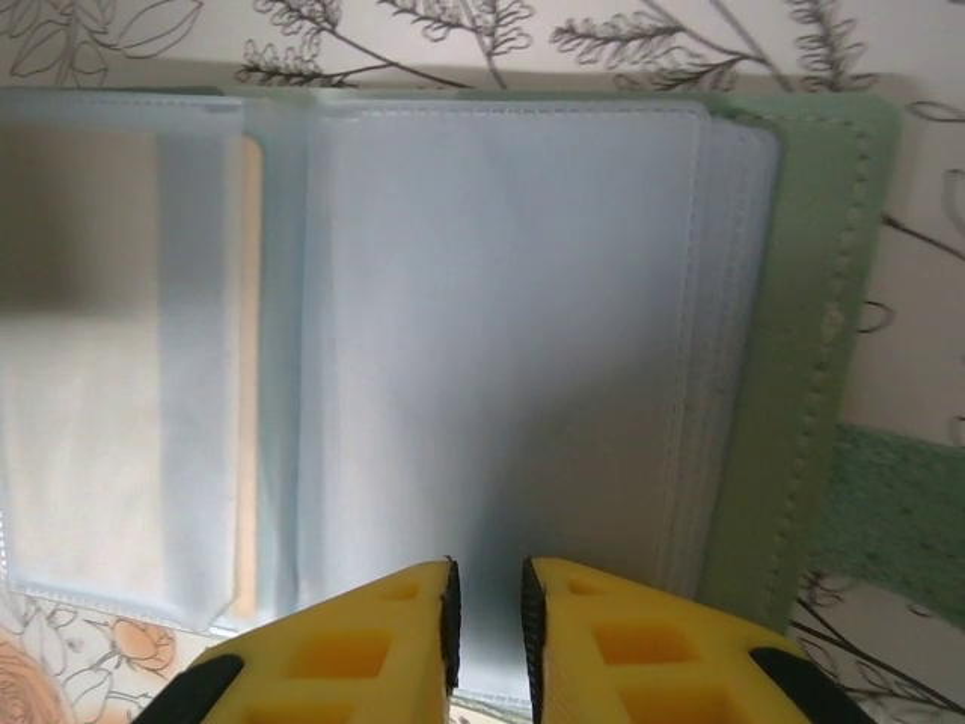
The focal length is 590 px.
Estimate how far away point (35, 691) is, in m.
0.151
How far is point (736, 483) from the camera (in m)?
0.084
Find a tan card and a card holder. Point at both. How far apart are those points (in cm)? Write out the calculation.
Tan card: at (249, 377), depth ≈ 10.0 cm
Card holder: at (792, 377), depth ≈ 8.1 cm
Gap across the image ≈ 8.2 cm
Depth gap = 10.0 - 8.1 = 1.9 cm
Total distance = √(gap across the image² + depth gap²) = √(8.2² + 1.9²) = 8.4 cm
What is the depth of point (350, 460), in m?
0.098
